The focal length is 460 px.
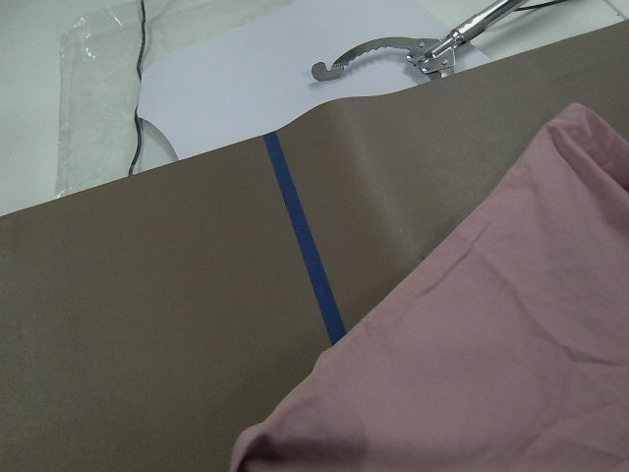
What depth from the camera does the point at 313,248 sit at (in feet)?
0.936

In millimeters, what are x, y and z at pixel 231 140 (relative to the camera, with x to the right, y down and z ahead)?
(-86, -101, 471)

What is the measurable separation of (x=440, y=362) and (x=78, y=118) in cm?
48.2

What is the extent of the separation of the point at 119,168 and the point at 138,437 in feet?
1.026

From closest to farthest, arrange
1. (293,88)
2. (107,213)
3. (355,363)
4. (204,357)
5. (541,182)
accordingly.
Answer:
(355,363) → (204,357) → (541,182) → (107,213) → (293,88)

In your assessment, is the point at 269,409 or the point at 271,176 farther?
the point at 271,176

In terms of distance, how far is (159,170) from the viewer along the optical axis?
1.087 ft

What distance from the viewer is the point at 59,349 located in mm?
274

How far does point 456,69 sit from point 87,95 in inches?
16.44

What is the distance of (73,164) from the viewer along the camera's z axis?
0.487 meters

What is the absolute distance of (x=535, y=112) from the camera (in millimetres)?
316

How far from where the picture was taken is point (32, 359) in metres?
0.273

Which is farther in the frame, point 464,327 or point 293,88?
point 293,88

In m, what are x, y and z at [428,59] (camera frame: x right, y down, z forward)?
(0.117, -0.184, 0.469)

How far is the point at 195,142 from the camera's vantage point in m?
0.474

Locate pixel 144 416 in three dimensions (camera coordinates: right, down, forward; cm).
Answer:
(-9.3, 9.7, 24.9)

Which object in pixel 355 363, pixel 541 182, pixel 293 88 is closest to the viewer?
pixel 355 363

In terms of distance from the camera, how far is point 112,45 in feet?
1.894

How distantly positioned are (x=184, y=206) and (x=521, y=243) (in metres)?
0.217

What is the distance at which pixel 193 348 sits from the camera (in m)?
0.264

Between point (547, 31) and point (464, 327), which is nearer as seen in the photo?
point (464, 327)

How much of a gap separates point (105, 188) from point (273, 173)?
0.404 feet

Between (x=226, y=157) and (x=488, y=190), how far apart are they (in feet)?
0.592
